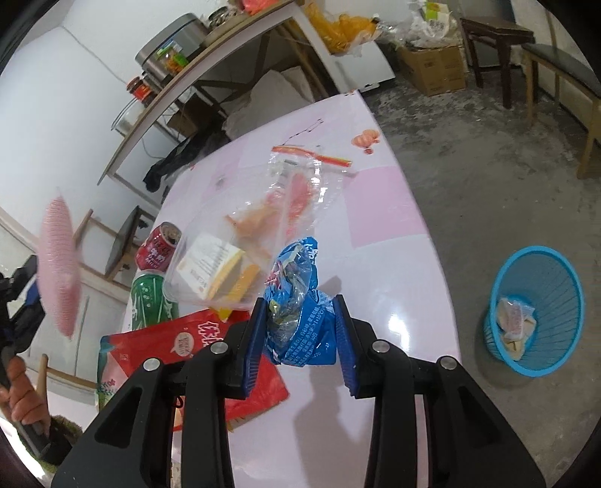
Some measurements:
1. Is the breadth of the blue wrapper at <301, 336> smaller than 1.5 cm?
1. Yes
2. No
2
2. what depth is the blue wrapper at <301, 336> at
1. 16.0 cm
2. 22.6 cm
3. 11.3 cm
3
